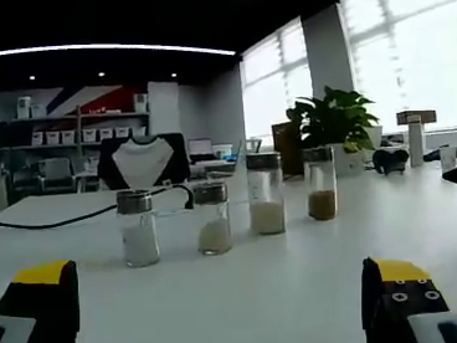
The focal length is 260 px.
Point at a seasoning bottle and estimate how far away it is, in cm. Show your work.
Location: (265, 175)
Endpoints: (248, 195), (282, 192)
Size in the image = √((282 − 248)² + (195 − 192)²) = 34 px
Actual size ≈ 5.0 cm
Depth = focal length × actual size / size in the image = 260 × 5.0 / 34 = 38.2 cm
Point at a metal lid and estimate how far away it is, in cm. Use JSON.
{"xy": [132, 200], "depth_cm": 28.0}
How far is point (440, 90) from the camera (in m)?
1.628
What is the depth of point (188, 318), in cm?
17.2
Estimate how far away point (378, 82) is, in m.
2.243
